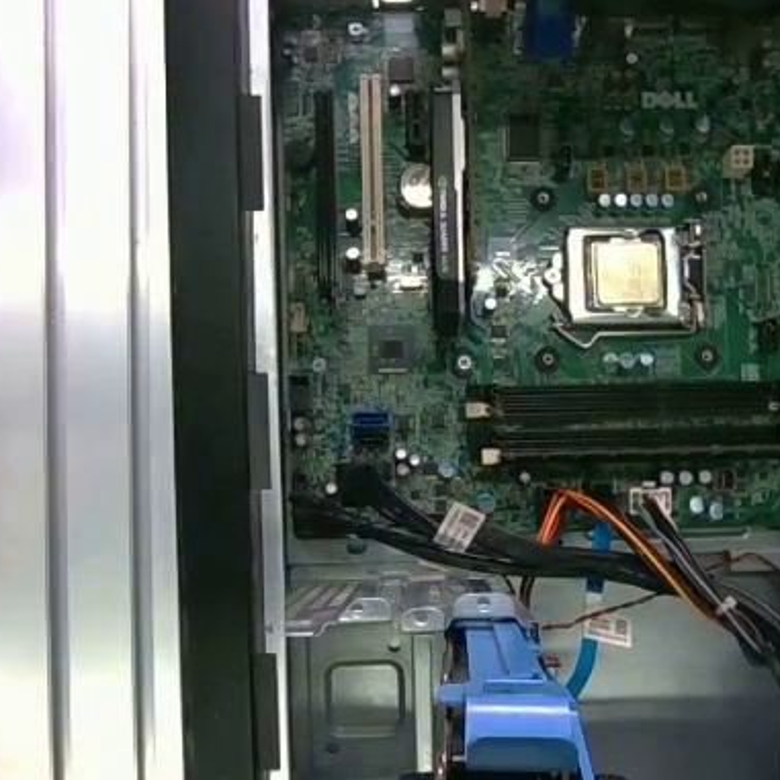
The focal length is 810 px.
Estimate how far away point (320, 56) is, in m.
0.378
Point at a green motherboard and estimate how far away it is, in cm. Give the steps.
Location: (545, 275)
Edges: (541, 55), (550, 483)
Apparent span = √((550 − 541)² + (483 − 55)²) = 428 px
Real span ≈ 20.4 cm
Depth = focal length × real span / apparent span = 810 × 20.4 / 428 = 38.6 cm
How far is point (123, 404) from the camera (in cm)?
39.2
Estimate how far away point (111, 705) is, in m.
0.390
